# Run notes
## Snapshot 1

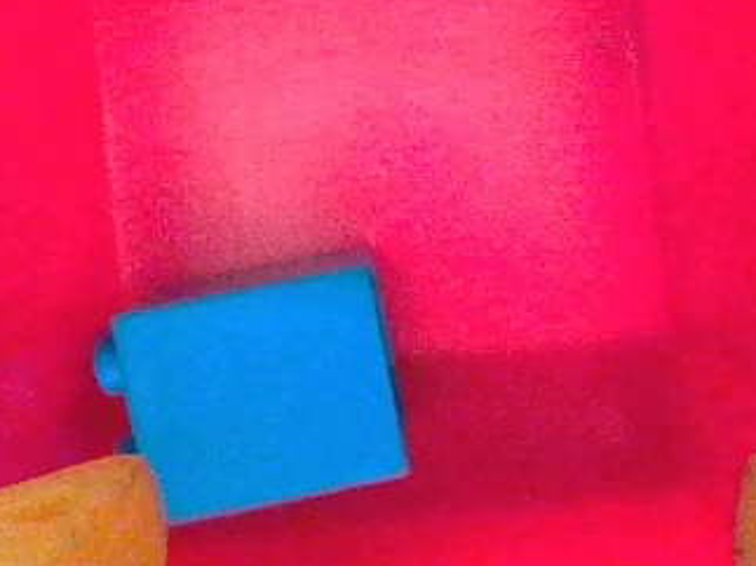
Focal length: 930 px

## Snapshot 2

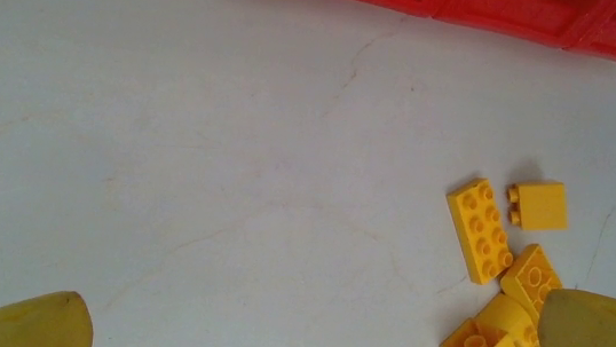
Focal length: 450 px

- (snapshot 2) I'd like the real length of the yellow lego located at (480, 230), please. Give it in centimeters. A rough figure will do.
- roughly 6 cm
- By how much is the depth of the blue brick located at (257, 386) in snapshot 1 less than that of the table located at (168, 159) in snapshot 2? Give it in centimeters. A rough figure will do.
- 8 cm
